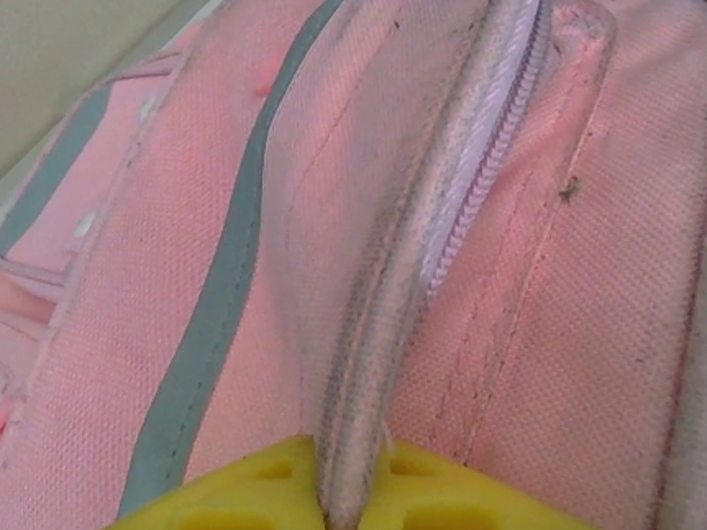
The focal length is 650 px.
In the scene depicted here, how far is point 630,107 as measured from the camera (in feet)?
0.373

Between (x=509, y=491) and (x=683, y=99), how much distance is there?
75 millimetres

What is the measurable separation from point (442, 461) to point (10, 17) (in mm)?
432

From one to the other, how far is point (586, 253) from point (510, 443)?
3.2 centimetres

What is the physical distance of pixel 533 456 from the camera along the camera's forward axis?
9.4 centimetres

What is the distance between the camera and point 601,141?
0.112 metres

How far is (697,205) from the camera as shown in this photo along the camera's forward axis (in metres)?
0.098

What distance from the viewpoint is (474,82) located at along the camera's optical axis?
0.291ft

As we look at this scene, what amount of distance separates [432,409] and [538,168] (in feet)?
0.151

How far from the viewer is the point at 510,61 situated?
91 millimetres

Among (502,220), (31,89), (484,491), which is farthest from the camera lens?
(31,89)

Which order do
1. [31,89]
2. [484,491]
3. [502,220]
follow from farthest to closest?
[31,89], [502,220], [484,491]

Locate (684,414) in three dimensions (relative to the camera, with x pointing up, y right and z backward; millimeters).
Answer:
(-19, 43, -86)

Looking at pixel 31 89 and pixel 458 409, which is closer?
pixel 458 409

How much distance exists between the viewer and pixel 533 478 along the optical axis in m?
0.093

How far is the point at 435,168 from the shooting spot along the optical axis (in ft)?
0.279

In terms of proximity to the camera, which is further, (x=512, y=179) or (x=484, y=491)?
(x=512, y=179)

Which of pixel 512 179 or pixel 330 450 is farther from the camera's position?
pixel 512 179

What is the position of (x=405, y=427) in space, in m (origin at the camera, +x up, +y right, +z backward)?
(-0.024, 0.008, -0.096)

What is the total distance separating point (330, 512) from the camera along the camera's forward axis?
72 millimetres

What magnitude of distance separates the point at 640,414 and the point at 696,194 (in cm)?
3.5

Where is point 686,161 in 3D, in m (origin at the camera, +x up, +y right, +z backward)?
(0.017, 0.053, -0.103)

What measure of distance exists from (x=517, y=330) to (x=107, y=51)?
461 millimetres
